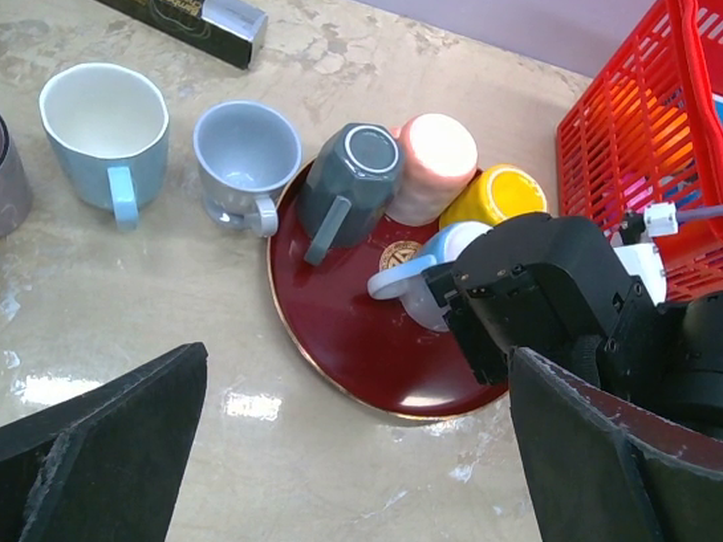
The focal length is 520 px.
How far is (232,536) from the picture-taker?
0.399 metres

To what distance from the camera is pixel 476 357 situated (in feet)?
1.201

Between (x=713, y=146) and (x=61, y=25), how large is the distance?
0.599 metres

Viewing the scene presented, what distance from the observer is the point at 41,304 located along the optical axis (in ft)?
1.371

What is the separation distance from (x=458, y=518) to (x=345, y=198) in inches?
11.88

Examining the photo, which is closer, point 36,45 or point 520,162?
point 36,45

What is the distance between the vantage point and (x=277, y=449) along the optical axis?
1.419 feet

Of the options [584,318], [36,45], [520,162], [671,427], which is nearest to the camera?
[671,427]

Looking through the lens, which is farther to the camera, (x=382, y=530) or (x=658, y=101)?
(x=658, y=101)

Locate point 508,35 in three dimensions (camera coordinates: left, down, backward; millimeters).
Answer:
(-203, -325, -700)

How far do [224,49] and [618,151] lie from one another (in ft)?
1.394

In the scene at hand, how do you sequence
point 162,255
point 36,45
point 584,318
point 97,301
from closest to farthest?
point 584,318
point 97,301
point 162,255
point 36,45

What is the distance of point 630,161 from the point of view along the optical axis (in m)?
0.509

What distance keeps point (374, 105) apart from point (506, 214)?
0.219 m

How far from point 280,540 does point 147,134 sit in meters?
0.334

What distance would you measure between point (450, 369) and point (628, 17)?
533 mm

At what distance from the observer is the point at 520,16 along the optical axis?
0.673 m

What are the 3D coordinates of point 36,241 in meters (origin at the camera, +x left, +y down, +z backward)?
(0.267, -0.024, -0.434)

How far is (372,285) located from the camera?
0.471 m

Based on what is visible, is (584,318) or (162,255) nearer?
(584,318)

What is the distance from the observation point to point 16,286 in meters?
0.417

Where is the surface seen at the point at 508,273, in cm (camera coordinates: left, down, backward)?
(-6.5, 0.1, -22.4)

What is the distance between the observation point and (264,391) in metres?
0.447
